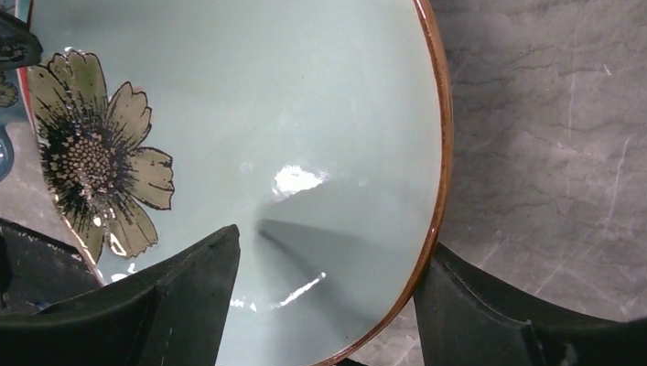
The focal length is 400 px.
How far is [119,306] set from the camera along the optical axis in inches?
2.95

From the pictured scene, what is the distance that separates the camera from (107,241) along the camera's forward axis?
198 millimetres

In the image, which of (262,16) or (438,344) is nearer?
(438,344)

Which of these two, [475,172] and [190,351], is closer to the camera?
[190,351]

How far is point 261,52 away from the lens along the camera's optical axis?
0.14 meters

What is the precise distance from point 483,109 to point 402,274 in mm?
76

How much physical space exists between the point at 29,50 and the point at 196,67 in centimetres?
8.3

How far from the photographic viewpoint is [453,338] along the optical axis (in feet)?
0.29

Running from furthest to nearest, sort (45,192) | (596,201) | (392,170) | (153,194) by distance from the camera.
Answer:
1. (45,192)
2. (153,194)
3. (596,201)
4. (392,170)

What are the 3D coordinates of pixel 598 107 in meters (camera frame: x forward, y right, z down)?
(0.139, 0.099, -0.027)

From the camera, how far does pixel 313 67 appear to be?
0.13 meters

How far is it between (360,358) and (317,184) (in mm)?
118

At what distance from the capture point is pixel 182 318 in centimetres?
9.7

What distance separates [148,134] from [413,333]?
0.16 metres

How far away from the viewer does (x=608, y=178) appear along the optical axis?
0.14 metres

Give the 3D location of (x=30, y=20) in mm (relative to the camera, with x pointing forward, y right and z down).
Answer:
(178, -129, -72)

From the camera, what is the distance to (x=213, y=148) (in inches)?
6.53

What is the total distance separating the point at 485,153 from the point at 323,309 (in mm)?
89

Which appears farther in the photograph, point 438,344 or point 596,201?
point 596,201

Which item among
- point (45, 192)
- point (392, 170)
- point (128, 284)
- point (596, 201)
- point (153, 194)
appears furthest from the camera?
point (45, 192)

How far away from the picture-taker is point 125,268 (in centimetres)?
19.5

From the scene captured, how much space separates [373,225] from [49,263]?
12.01 inches

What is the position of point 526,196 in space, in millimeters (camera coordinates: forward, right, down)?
(156, 82, 5)
